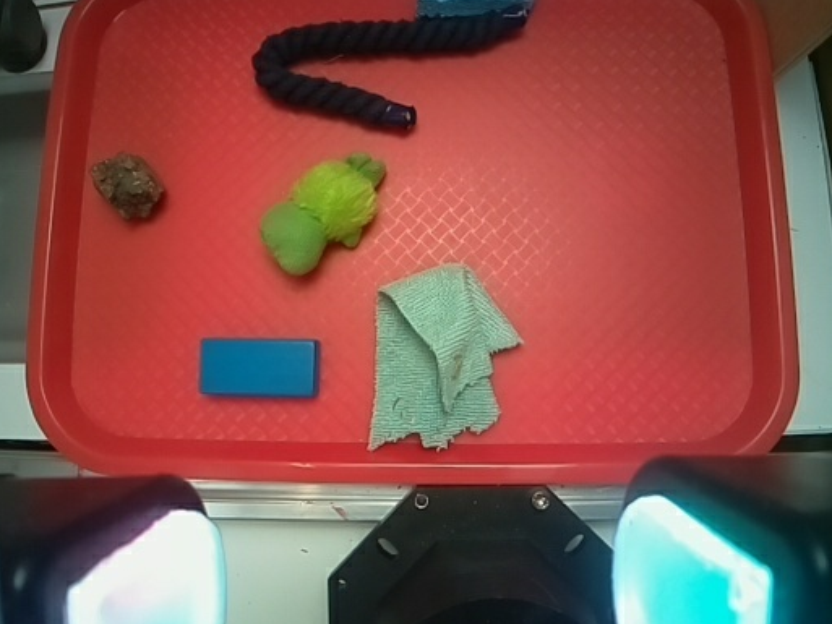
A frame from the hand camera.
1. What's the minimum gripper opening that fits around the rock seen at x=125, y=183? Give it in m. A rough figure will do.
0.04 m.
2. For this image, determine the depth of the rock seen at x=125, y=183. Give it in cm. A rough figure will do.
28 cm.
